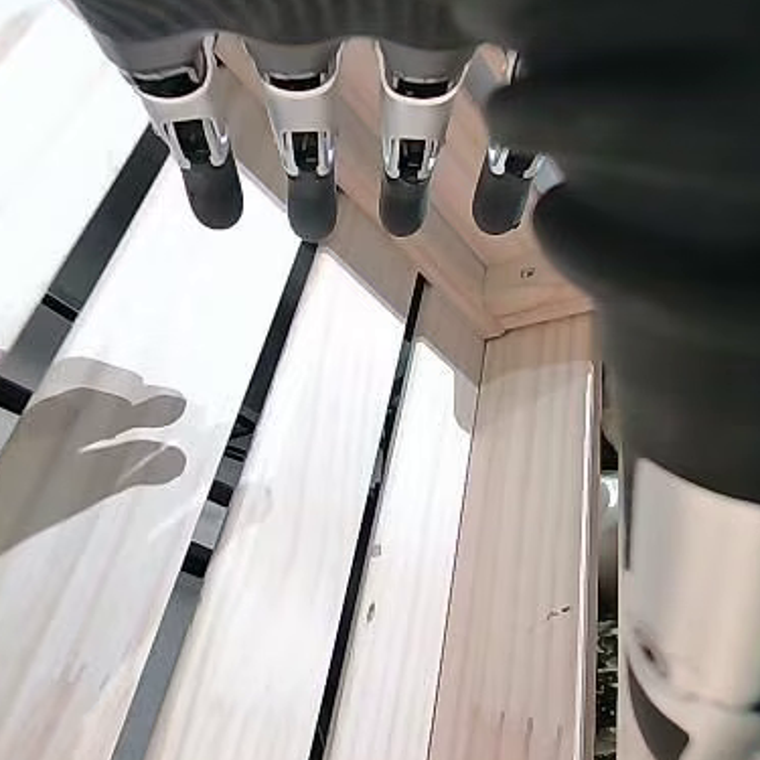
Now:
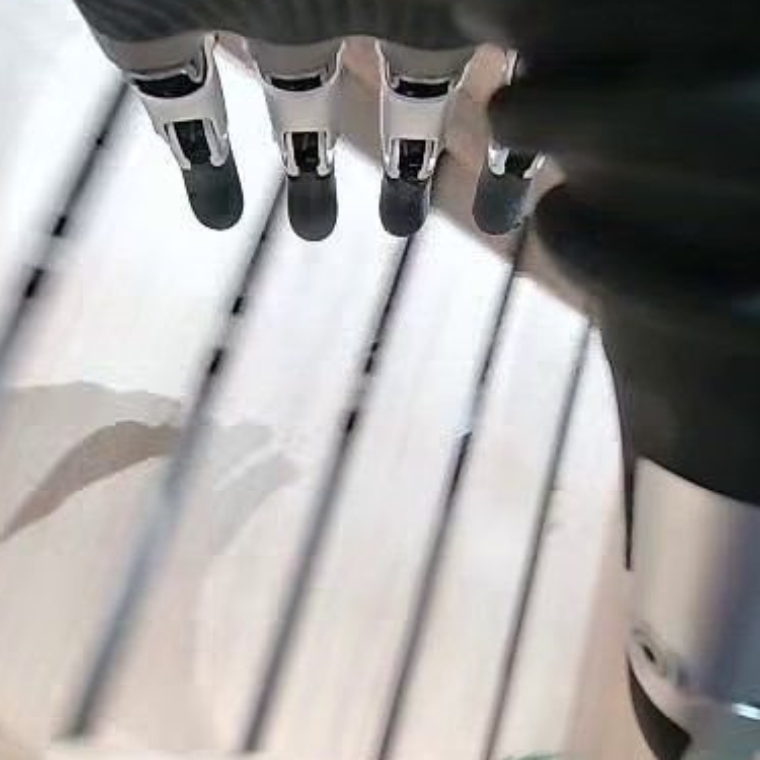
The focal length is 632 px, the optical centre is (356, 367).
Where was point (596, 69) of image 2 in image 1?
on the gripper
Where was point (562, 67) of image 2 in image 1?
on the gripper
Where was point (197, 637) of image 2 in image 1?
out of view
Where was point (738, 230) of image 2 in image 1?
on the gripper
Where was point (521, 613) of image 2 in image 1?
[308, 731]
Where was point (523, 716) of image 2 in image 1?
out of view
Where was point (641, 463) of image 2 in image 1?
on the gripper
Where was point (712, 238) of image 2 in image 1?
on the gripper
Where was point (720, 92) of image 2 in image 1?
on the gripper
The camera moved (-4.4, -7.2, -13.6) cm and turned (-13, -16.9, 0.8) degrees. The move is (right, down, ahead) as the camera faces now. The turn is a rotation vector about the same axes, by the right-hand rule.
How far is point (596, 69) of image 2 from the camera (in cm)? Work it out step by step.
Match in image 1: it moves with the camera, so can't triangulate
Depth ≈ 5.3 cm
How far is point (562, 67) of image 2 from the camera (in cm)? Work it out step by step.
Match in image 1: it moves with the camera, so can't triangulate
Depth ≈ 5.5 cm
